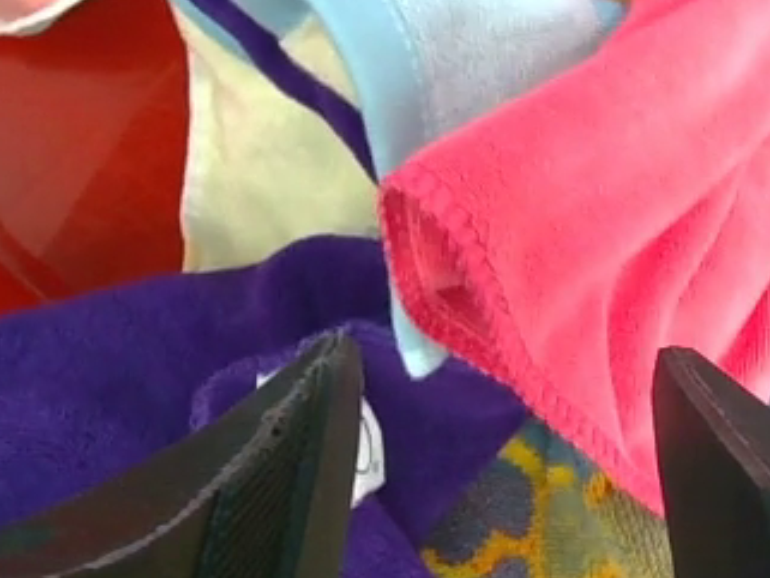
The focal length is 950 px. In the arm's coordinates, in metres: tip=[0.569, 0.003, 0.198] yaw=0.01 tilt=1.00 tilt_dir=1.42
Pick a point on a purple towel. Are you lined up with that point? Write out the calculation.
Purple towel: at (22, 408)
Where the gripper would land if lowered straight down: (473, 369)
Offset right in the picture ≈ -0.088 m
Offset up in the picture ≈ -0.009 m
Picture right, in the arm's axes = (cos(yaw), sin(yaw)) = (cos(0.01), sin(0.01)) = (1.000, 0.010)
Picture up, in the arm's axes = (-sin(yaw), cos(yaw)) = (-0.010, 1.000)
Move = offset right * picture right + offset up * picture up = -0.088 * (1.000, 0.010) + (-0.009) * (-0.010, 1.000) = (-0.088, -0.010) m
New position = tip + move = (0.569, 0.003) + (-0.088, -0.010) = (0.481, -0.007) m
Length of the move = sqrt((-0.088)^2 + (-0.010)^2) = 0.089 m
Lined up (within 0.02 m)? 0.089 >= 0.02, so no
